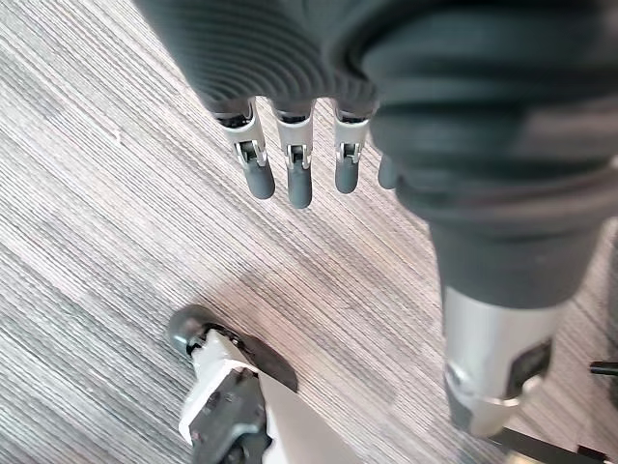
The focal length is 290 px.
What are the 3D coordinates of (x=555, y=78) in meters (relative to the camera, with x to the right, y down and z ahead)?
(0.032, -0.022, 0.039)

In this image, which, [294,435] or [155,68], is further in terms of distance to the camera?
[155,68]

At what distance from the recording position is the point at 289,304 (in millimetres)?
411

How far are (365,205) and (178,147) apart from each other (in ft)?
0.96

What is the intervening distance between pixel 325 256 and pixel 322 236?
32 millimetres

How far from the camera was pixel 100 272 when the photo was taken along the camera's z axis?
369 mm

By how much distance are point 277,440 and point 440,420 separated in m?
0.41

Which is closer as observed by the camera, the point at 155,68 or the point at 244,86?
the point at 244,86

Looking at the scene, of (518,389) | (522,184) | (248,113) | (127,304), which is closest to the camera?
(522,184)

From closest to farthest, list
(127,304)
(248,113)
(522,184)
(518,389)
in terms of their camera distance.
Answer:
(522,184)
(518,389)
(248,113)
(127,304)

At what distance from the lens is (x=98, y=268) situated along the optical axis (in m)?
0.37

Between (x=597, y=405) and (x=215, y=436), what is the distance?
717 millimetres

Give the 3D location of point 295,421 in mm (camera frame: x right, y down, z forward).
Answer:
(-12, 99, 159)

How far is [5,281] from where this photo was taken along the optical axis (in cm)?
34.2

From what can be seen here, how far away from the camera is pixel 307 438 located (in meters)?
0.15

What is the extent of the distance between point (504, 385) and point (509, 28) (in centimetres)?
6.9

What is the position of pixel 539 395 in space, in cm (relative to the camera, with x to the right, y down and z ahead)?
(38.2, 26.7, 49.8)

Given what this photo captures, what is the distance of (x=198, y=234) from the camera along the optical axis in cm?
39.8

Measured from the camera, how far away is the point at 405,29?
0.04m

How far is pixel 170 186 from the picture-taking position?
39.8 cm

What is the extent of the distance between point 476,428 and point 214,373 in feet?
0.72

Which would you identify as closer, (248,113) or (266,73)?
(266,73)

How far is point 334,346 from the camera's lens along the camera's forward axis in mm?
416
